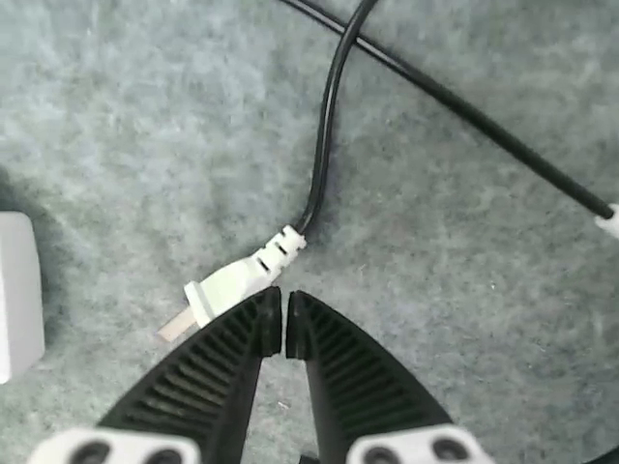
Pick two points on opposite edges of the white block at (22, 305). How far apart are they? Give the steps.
Real size ~ 5.2 cm
Edge pixels: (22, 213), (22, 373)
Size in the image = 373 - 213 = 160 px
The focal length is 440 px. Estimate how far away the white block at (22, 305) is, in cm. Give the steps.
Depth = focal length * real size / size in the image = 440 * 5.2 / 160 = 14.3 cm
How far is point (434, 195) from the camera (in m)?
0.135
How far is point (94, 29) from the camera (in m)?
0.124
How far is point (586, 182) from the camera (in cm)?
13.0
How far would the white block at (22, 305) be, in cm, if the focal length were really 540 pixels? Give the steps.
Depth = focal length * real size / size in the image = 540 * 5.2 / 160 = 17.6 cm
